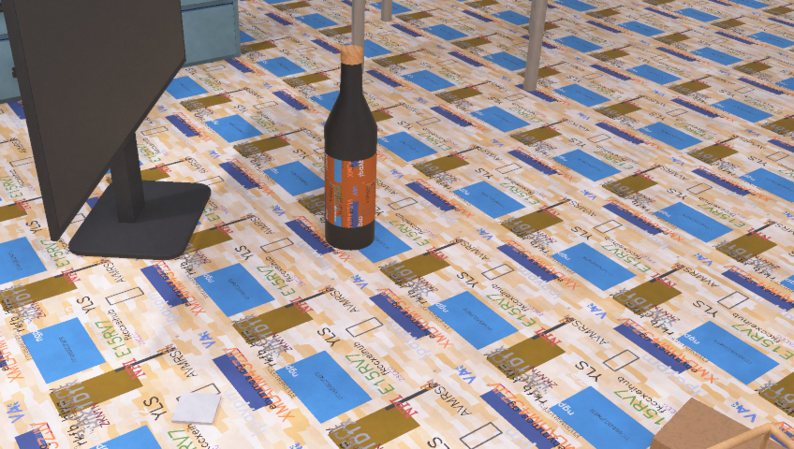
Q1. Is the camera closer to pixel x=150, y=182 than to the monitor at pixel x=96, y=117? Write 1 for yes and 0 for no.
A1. 0

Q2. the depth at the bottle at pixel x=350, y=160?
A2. 3.9 ft

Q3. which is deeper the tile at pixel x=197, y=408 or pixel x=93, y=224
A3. pixel x=93, y=224

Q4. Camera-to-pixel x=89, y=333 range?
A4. 3.6 ft

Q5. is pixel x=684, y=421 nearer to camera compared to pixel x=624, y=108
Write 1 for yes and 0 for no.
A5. 1

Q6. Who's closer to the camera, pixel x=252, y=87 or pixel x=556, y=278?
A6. pixel x=556, y=278

